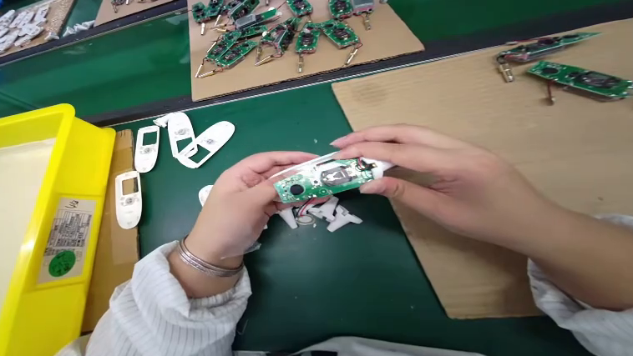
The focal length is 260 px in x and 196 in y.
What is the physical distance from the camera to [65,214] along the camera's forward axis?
247mm

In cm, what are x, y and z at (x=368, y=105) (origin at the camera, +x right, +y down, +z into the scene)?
(6.1, -11.4, 32.1)

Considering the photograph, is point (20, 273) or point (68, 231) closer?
point (20, 273)

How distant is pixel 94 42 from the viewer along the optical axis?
2.074 feet

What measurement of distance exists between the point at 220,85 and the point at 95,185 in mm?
250

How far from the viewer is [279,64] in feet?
1.11

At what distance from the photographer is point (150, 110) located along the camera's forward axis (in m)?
0.34

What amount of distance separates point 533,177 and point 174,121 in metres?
0.39

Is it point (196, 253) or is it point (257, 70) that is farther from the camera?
point (257, 70)

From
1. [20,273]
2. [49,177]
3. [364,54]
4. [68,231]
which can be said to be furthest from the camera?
[364,54]

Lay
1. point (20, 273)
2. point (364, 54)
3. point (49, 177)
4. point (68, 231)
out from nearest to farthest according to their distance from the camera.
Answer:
point (20, 273), point (49, 177), point (68, 231), point (364, 54)

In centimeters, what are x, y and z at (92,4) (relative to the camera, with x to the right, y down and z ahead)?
(-71.0, -74.8, 56.3)

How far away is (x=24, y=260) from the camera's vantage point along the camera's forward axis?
0.20 meters

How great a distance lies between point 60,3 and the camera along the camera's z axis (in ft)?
1.59

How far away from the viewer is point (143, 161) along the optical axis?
0.32 metres

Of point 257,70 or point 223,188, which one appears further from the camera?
point 257,70

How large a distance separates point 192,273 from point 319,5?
498 millimetres

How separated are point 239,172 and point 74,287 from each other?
257 mm

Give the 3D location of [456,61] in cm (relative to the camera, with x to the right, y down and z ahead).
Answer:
(16.4, -18.6, 33.8)

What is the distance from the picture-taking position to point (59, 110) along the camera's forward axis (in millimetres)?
237

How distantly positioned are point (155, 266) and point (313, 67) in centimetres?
34.0

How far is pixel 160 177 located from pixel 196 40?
1.063 ft

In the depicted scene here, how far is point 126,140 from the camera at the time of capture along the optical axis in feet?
1.08
